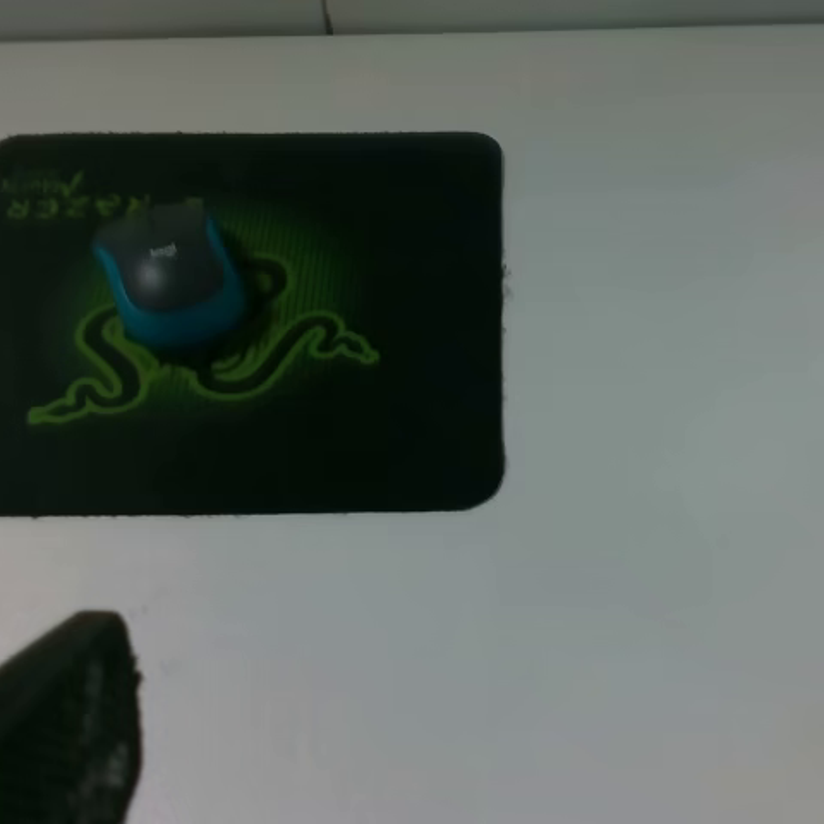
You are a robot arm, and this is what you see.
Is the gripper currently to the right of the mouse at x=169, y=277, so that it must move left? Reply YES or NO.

YES.

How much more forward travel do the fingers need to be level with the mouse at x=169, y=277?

For the fingertips to be even with the mouse at x=169, y=277, the arm must advance 34.6 cm.

